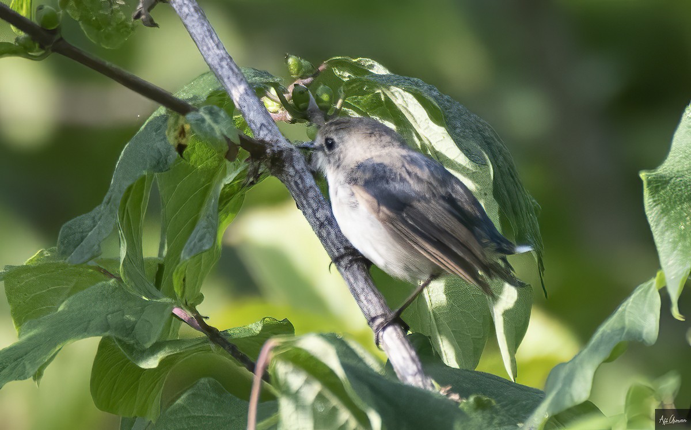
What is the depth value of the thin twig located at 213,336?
Its depth is about 35 cm.

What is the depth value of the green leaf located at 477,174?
Its depth is about 38 cm.

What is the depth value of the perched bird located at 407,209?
Its depth is about 45 cm.

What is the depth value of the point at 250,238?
Its depth is about 57 cm.

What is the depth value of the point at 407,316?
Its depth is about 39 cm.

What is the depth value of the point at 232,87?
Its depth is about 35 cm.

